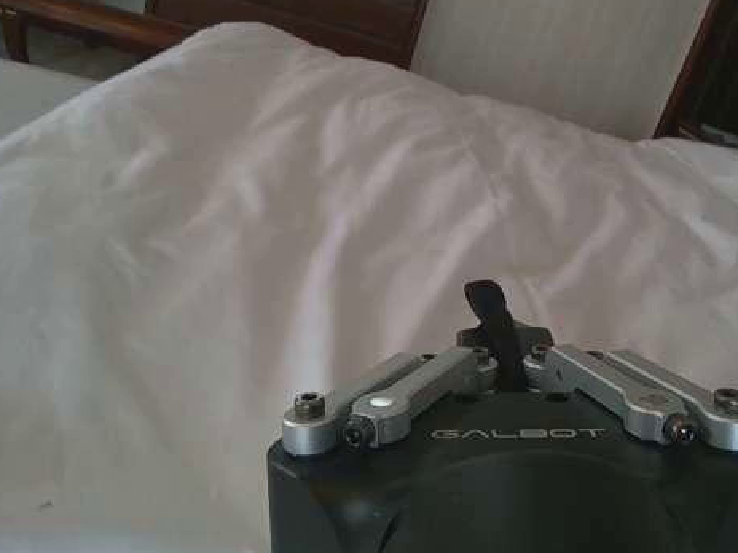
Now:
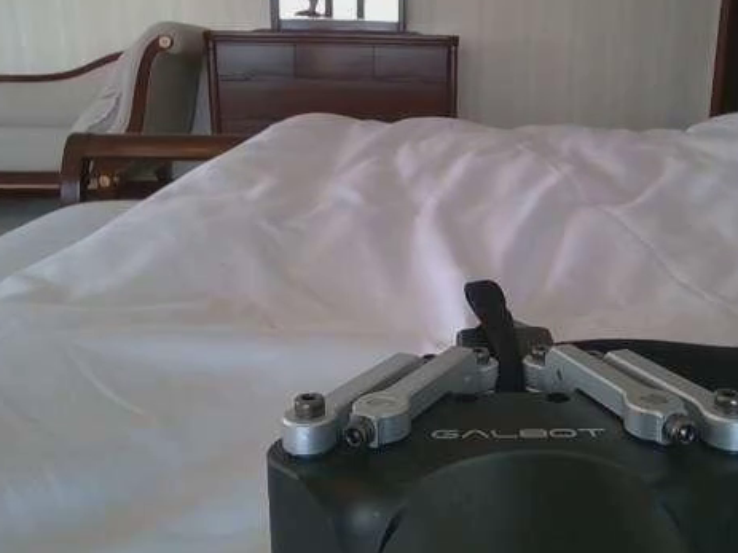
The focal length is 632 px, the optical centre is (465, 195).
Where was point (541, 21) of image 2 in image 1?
out of view
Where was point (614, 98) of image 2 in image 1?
[578, 66]
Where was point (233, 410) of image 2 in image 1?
out of view
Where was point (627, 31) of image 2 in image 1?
[611, 3]
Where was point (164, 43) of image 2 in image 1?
out of view
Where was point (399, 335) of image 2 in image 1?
[230, 497]
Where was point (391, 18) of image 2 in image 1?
out of view
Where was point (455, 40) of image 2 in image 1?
out of view
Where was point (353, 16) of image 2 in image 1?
out of view
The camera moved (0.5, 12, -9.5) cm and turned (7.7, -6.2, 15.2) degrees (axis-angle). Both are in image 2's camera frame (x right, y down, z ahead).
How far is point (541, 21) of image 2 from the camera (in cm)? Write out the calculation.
Same point in image 1: out of view, so can't triangulate
Depth by eye ~ 351.4 cm
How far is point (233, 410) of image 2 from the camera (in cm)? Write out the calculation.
Same point in image 1: out of view, so can't triangulate
Depth by eye ~ 28.9 cm
